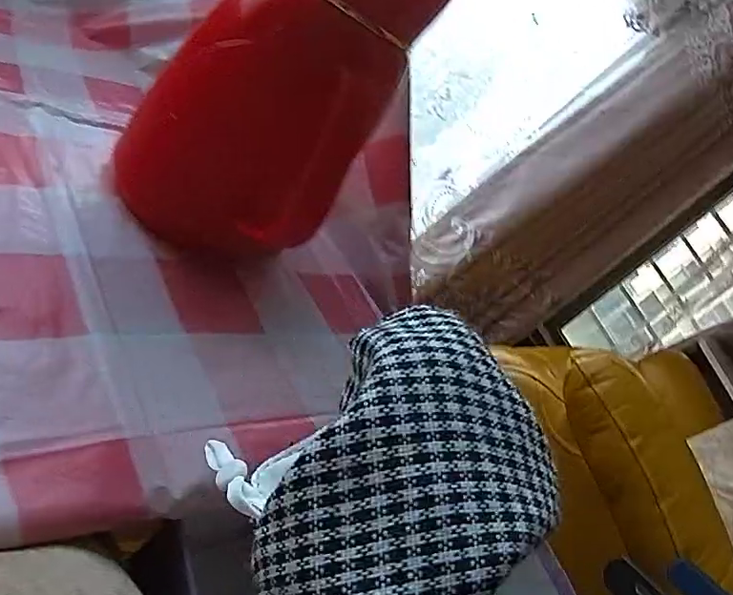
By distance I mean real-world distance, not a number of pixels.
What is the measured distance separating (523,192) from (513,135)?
130mm

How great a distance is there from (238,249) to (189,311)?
0.183 ft

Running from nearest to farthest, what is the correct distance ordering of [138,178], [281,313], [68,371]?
[68,371] < [138,178] < [281,313]

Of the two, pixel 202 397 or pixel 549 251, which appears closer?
pixel 202 397

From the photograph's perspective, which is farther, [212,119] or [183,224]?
[183,224]

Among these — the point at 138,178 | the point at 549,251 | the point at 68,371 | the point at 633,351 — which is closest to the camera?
the point at 68,371

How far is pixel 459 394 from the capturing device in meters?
0.096

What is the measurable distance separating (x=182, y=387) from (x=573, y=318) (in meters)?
2.134

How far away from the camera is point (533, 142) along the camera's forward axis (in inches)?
49.54

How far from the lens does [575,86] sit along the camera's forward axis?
1167 millimetres

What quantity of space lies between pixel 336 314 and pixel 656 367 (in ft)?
3.557

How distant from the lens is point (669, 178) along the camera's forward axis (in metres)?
1.259

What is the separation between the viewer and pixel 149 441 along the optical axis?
23.1 cm

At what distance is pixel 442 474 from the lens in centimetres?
8.7

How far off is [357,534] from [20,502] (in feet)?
0.512

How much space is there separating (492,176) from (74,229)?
1.151m

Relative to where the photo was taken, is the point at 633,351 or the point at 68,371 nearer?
the point at 68,371

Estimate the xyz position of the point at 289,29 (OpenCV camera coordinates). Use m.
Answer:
(-0.037, -0.138, 0.275)

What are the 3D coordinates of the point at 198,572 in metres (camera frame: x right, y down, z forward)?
(-0.077, 0.121, 0.235)

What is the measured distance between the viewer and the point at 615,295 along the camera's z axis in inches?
83.30

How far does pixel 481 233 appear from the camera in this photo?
1339 mm

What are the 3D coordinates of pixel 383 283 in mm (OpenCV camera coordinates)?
(13, -11, 446)

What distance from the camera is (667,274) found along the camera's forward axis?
1.939 metres
